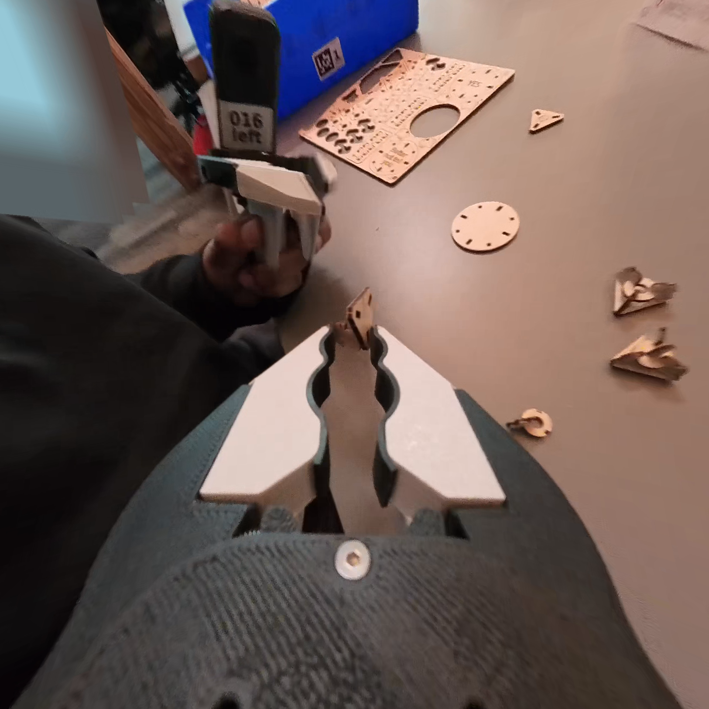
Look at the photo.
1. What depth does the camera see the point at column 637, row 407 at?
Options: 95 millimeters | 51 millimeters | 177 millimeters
177 millimeters
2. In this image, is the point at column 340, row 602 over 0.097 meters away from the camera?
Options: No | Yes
No
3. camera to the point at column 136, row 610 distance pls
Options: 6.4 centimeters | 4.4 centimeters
4.4 centimeters
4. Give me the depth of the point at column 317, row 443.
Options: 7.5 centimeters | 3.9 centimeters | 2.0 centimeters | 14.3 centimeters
7.5 centimeters
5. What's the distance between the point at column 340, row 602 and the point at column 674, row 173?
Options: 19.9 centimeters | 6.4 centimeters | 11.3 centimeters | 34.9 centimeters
34.9 centimeters
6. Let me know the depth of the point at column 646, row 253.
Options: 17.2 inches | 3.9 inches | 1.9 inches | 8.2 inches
8.2 inches
